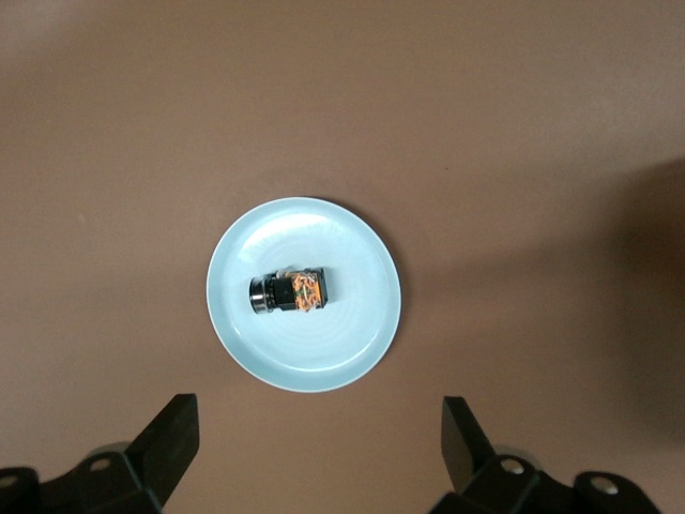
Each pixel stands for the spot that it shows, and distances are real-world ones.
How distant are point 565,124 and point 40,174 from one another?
19.97 inches

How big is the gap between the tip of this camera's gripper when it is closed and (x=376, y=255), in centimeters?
22.7

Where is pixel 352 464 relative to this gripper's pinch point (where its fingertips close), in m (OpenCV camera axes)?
(0.017, 0.146, 0.260)

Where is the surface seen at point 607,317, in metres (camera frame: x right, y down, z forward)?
(0.231, 0.049, 0.363)

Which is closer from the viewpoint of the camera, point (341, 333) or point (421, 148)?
point (421, 148)

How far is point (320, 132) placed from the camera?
37.6 centimetres

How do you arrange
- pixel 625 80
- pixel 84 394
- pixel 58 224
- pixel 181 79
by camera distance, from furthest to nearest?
1. pixel 84 394
2. pixel 58 224
3. pixel 181 79
4. pixel 625 80

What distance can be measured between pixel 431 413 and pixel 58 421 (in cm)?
42.1

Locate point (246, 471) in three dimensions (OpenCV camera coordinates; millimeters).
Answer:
(-107, 226, 445)

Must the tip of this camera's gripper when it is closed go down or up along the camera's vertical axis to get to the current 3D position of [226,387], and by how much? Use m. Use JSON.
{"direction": "down", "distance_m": 0.069}

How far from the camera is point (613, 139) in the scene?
340 mm

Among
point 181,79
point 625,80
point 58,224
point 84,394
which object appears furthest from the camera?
point 84,394

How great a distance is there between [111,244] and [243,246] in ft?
0.483

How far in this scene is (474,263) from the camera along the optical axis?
37.4cm

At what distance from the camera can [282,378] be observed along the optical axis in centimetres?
40.8

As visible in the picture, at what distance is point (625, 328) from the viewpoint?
362 millimetres

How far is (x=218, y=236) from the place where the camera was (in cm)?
40.7

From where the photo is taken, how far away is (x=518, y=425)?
0.391 meters

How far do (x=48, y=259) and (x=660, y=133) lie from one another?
1.944 ft

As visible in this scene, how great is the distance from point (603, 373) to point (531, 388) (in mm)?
63

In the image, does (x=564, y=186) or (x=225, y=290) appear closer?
(x=564, y=186)

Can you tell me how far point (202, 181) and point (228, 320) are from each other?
0.138 meters

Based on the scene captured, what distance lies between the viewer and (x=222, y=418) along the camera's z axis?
1.440 ft

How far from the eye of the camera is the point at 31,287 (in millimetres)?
449

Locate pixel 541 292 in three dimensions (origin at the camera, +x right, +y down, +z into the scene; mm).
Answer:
(174, 28, 369)

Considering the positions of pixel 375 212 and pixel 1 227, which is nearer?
pixel 375 212

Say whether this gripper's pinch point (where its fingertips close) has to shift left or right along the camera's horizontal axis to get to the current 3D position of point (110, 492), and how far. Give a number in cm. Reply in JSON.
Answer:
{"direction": "left", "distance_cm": 4.2}
